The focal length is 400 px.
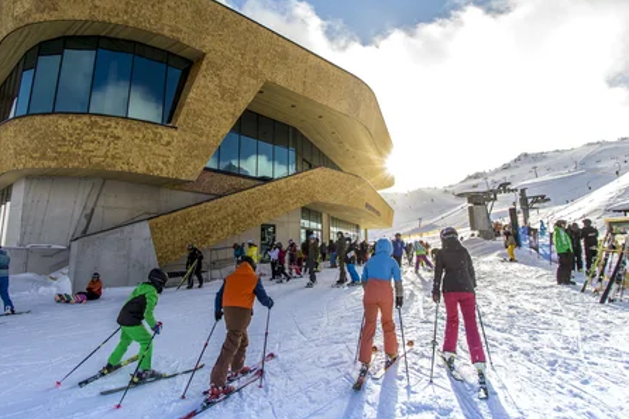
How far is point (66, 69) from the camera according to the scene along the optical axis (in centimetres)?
1484

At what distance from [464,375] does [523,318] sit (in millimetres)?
3799

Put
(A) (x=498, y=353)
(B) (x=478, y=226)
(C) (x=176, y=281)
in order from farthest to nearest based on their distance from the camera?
(B) (x=478, y=226)
(C) (x=176, y=281)
(A) (x=498, y=353)

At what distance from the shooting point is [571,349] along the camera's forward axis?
19.4ft

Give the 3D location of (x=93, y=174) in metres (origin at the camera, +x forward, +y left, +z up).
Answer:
(15.40, 8.93, 1.44)

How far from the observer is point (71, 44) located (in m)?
15.0

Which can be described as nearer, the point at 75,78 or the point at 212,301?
the point at 212,301

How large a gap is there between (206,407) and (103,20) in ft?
48.9

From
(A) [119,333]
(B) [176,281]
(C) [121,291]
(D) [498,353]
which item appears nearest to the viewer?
(D) [498,353]

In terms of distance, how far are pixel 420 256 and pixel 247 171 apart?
9940mm

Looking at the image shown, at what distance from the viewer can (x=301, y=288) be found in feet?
46.7

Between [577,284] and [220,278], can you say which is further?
[220,278]

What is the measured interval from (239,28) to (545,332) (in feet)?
52.8

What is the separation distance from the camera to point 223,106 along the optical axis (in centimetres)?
1720

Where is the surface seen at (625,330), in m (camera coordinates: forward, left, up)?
(6.80, -4.77, -1.83)

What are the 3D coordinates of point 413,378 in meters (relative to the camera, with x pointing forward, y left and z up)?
(4.95, -1.13, -1.94)

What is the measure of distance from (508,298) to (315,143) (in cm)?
2046

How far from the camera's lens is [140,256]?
566 inches

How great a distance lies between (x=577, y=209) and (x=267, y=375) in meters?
39.0

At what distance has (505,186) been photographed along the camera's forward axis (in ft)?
109

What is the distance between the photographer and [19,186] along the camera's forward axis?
15.7 metres

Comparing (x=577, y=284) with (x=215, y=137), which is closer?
(x=577, y=284)

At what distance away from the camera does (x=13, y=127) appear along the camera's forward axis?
1417 centimetres
